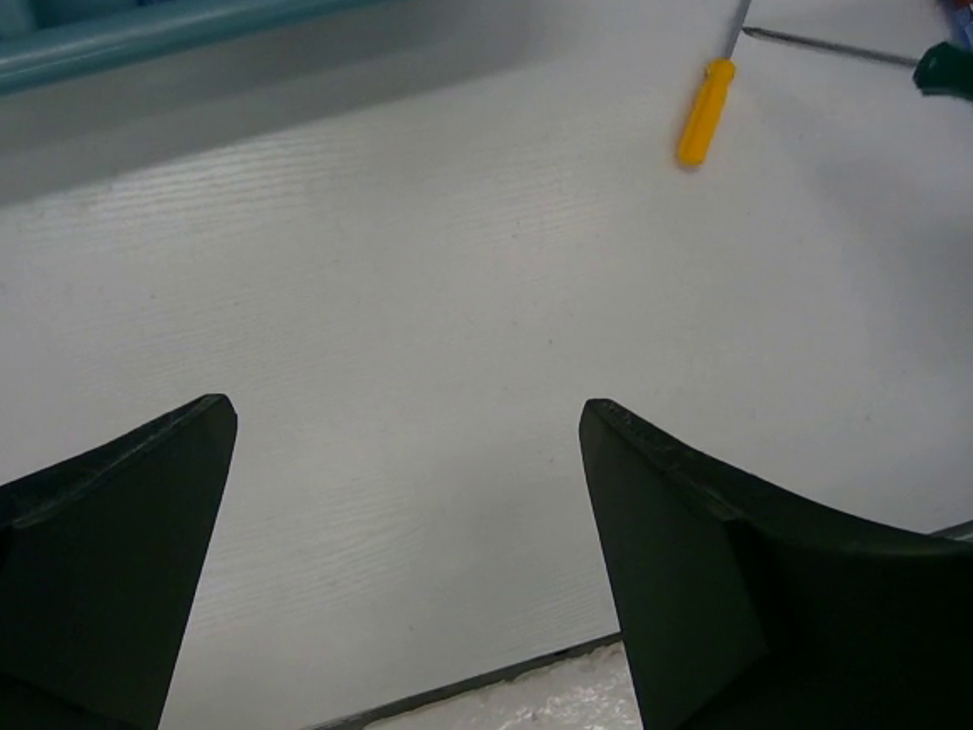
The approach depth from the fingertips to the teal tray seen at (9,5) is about nine inches.
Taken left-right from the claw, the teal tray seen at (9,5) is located seven inches left.
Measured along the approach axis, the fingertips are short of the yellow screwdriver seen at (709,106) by eleven inches.
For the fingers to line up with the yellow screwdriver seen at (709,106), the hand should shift seven inches right.
